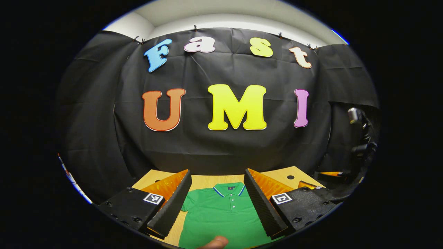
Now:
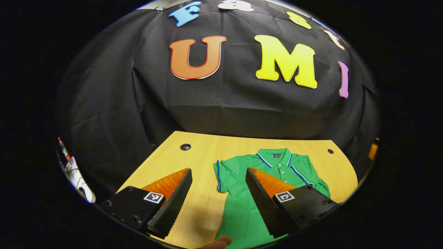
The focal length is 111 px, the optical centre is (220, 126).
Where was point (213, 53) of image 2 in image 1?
[175, 108]
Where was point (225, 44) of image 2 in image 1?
[184, 97]
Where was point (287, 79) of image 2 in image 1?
[235, 127]
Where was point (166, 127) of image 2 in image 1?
[143, 166]
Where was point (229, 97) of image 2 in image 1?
[188, 145]
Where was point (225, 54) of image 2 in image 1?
[184, 107]
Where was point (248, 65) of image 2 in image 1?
[202, 117]
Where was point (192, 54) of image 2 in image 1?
[159, 107]
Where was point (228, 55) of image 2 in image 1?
[187, 108]
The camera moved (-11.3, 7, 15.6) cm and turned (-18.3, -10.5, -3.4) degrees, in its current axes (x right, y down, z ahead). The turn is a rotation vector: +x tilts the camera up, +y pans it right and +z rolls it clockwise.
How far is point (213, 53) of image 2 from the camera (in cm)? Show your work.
Match in image 1: (175, 108)
Lens distortion: too large to triangulate
Depth ≈ 43.3 cm
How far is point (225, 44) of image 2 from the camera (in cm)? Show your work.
Match in image 1: (184, 97)
Lens distortion: too large to triangulate
Depth ≈ 40.4 cm
